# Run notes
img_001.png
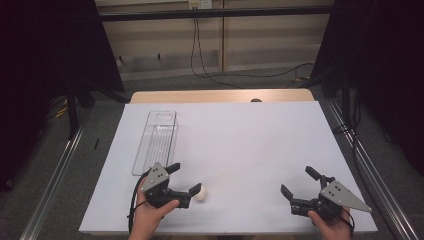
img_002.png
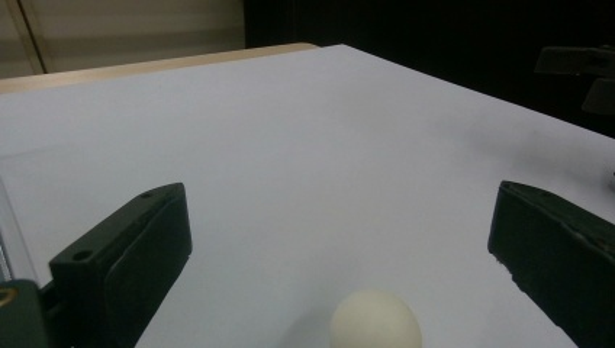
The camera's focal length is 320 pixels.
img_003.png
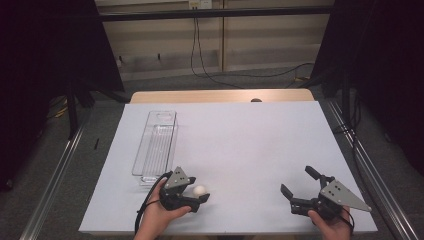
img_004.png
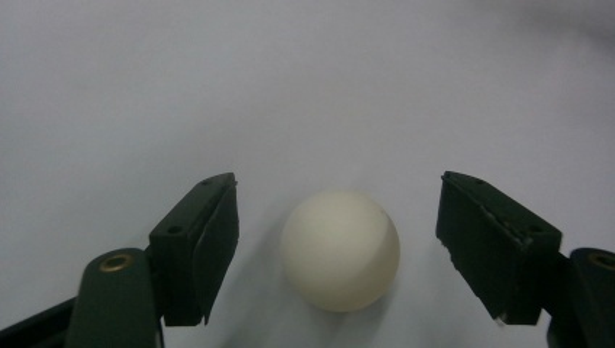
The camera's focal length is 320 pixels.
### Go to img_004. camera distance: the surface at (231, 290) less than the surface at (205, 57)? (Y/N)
Y

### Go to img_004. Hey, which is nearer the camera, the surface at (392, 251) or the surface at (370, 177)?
the surface at (392, 251)

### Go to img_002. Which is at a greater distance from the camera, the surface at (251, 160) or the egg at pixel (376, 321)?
the surface at (251, 160)

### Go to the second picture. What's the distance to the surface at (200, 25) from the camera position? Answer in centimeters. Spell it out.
one hundred fifty-eight centimetres

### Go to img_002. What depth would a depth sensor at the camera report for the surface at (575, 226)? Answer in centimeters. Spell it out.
six centimetres

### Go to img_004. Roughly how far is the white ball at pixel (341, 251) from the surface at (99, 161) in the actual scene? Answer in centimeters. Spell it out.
twelve centimetres

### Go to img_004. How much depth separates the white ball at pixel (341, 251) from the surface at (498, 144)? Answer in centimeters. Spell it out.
nine centimetres

